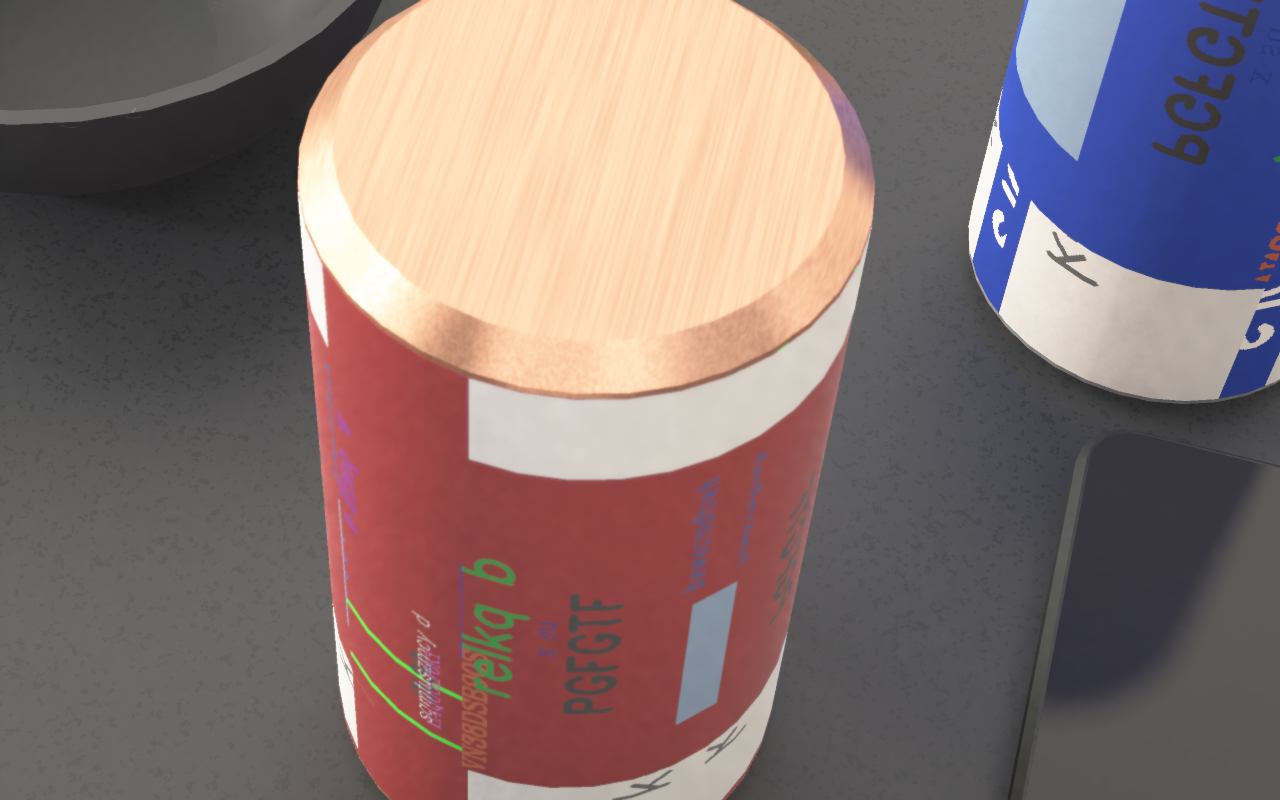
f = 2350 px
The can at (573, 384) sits 0.248 m from the camera.
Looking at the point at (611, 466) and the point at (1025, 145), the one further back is the point at (1025, 145).
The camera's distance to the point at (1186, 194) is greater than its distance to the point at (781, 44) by 0.082 m.
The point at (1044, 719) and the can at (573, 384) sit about 0.136 m from each other.
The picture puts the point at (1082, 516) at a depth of 0.378 m.
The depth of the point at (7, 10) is 0.438 m.
